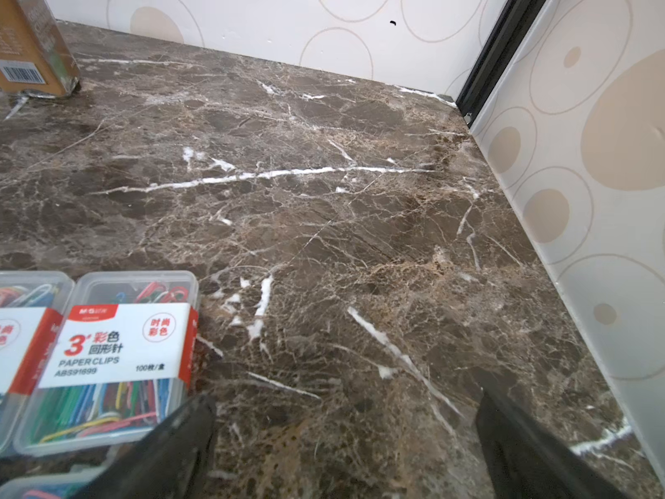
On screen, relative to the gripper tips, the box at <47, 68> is higher.
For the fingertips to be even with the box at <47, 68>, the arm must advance 18 cm.
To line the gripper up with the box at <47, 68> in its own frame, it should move 23 cm to the left and 11 cm up.
